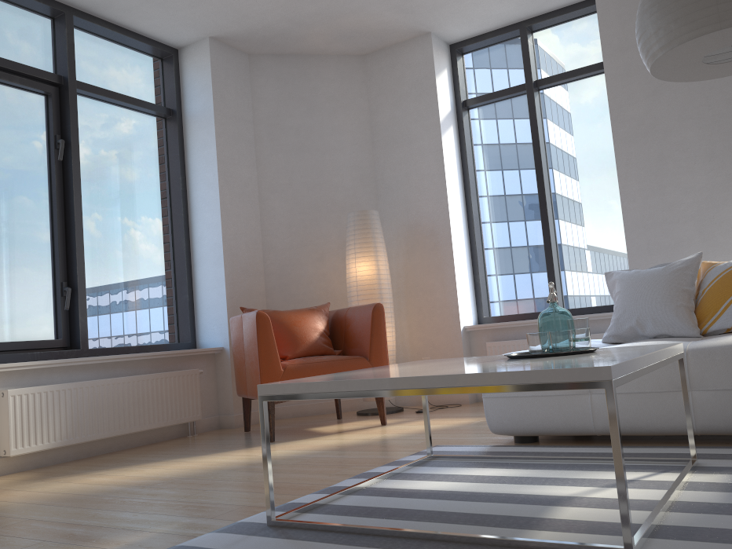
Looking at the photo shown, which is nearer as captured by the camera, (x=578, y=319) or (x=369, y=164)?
(x=578, y=319)

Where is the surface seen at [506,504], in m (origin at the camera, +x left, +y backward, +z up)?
(-0.44, -2.16, -0.71)

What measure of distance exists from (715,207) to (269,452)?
3.59m

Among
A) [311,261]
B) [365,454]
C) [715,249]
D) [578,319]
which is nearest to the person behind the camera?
[578,319]

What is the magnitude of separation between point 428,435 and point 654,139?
2.86 metres

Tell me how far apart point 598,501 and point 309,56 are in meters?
4.71

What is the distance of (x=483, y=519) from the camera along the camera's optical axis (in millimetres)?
2013

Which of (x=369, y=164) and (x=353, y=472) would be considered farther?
(x=369, y=164)

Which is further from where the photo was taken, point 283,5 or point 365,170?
point 365,170

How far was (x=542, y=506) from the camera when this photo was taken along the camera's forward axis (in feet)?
6.86

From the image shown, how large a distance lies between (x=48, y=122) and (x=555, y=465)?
12.8ft

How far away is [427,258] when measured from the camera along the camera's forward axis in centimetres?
560

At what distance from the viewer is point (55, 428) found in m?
3.98

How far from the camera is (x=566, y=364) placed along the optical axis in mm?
1848

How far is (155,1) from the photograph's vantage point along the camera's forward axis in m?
4.81

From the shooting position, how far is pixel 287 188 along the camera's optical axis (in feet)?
18.8

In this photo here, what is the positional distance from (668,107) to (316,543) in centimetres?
396

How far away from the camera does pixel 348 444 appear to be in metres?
3.83

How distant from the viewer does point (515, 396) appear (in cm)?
325

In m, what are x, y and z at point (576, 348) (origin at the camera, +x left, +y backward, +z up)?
(-0.74, -2.43, -0.26)

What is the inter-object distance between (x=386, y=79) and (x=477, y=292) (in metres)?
1.94

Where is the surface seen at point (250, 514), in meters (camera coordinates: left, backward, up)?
(0.39, -2.38, -0.82)

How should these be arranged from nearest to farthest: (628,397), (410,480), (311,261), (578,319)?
(578,319) → (410,480) → (628,397) → (311,261)
